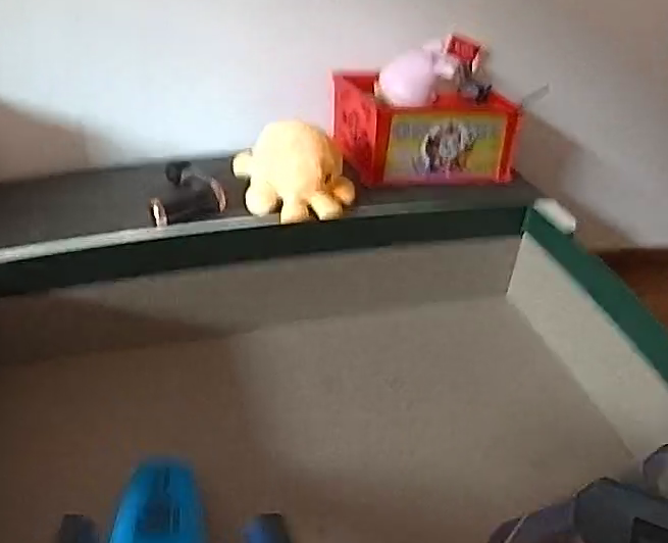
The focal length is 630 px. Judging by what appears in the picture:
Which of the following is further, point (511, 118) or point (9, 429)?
point (511, 118)

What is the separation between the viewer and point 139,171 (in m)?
1.135

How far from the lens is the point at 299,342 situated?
0.911ft

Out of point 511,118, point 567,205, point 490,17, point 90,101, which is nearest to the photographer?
point 90,101

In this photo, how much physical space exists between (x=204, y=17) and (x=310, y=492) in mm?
1058

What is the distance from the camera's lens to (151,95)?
112.6 cm

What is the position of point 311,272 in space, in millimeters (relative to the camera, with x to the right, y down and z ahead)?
(-10, 0, 276)

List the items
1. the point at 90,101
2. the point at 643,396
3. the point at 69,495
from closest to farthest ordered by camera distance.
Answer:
the point at 69,495
the point at 643,396
the point at 90,101

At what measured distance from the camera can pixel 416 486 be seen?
0.719 ft

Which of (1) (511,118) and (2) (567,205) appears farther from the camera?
(2) (567,205)

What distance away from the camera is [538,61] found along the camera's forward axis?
1379 mm

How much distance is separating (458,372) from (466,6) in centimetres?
118.1

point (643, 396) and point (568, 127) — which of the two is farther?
point (568, 127)

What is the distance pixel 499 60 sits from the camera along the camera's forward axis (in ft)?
4.417

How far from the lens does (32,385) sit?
0.760 feet

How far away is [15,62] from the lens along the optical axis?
994 millimetres

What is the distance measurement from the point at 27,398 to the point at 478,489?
180 millimetres

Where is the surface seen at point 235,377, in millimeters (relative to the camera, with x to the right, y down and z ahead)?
(-41, 43, 255)

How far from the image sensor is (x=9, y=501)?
184 mm

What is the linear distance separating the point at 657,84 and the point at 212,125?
122.1cm

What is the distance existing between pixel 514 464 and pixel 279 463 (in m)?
0.093

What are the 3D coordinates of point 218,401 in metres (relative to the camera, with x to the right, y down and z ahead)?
(-0.045, 0.051, 0.241)

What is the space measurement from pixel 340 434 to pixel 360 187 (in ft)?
3.077
